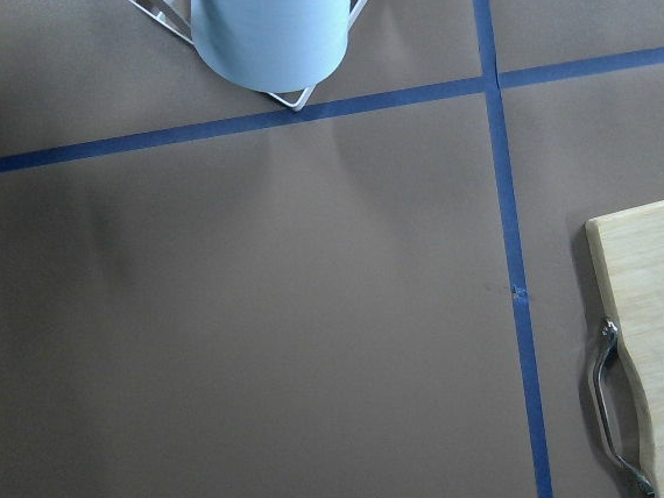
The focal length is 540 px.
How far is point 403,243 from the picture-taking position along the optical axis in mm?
340

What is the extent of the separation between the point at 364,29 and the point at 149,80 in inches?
5.49

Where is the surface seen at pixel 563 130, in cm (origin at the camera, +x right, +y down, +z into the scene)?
(14.2, -7.2, 33.3)

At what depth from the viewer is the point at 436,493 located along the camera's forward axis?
0.342m

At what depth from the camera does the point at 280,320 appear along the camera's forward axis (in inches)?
13.63

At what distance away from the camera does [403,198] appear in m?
0.340

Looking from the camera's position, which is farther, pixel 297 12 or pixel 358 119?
pixel 358 119

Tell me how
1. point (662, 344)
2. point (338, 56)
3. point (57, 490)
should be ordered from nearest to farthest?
1. point (338, 56)
2. point (662, 344)
3. point (57, 490)

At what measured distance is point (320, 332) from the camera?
1.131 feet

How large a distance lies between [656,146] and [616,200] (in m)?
0.040

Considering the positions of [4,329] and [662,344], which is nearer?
[662,344]

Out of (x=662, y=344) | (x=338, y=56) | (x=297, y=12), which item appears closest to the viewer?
(x=297, y=12)

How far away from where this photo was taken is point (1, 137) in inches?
14.02

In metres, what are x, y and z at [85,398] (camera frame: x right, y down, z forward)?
(-0.162, 0.098, 0.354)

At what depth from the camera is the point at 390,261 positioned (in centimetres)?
34.1

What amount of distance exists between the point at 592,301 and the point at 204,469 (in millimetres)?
269

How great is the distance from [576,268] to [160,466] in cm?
29.4

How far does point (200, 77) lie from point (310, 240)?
125mm

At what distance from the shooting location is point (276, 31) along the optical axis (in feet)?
0.718

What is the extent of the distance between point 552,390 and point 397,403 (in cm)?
9.7

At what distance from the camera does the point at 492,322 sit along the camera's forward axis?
0.338 metres

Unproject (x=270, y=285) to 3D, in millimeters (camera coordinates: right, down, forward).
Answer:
(-39, 23, 346)

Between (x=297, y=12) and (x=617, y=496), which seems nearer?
(x=297, y=12)
